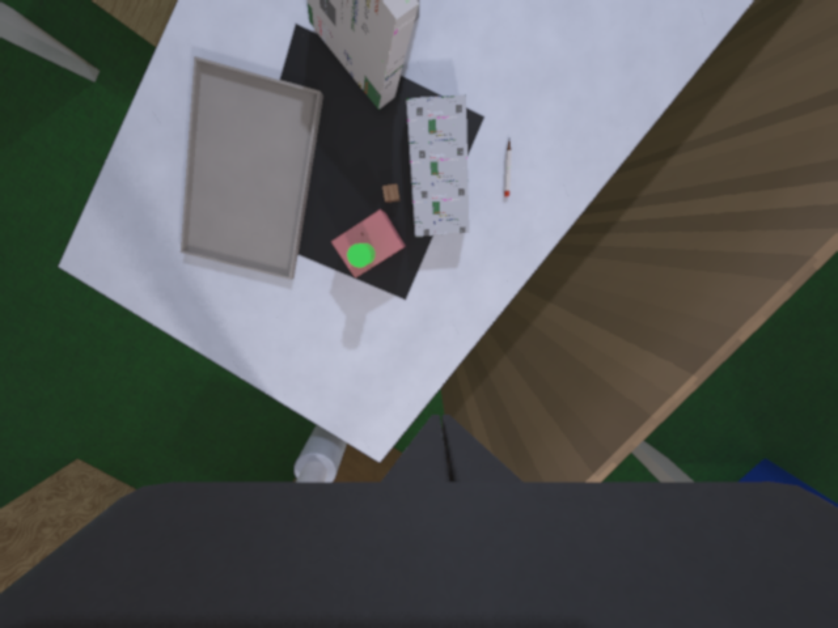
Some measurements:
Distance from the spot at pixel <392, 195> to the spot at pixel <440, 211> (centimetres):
9
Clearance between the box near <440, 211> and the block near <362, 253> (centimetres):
3
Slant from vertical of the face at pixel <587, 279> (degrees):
0
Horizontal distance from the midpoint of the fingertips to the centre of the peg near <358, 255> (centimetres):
11
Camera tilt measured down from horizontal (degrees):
76
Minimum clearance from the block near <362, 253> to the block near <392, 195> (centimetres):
2
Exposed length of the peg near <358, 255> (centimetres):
5
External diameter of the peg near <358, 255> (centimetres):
3
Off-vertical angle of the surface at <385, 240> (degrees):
90
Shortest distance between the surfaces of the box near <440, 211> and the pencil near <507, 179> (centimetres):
7
